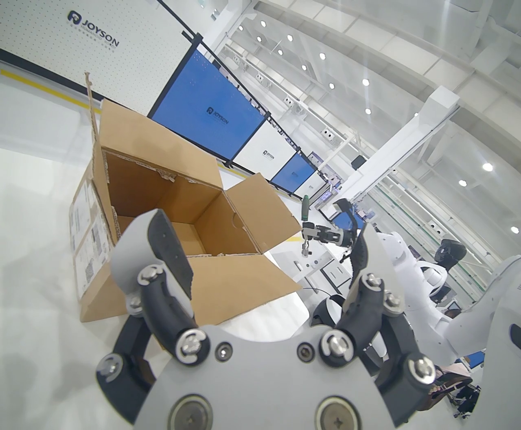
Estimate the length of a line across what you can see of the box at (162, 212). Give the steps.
True size ≈ 46.9 cm
Endpoints: (70, 210), (293, 217)
Size in the image = √((293 − 70)² + (217 − 210)²) = 223 px
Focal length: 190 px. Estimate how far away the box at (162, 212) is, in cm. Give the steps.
Depth = focal length × true size / size in the image = 190 × 46.9 / 223 = 40.0 cm
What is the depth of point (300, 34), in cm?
598.9
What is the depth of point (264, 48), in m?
6.761
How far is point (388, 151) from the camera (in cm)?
483.6
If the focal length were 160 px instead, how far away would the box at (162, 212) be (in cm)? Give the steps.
Depth = focal length × true size / size in the image = 160 × 46.9 / 223 = 33.7 cm
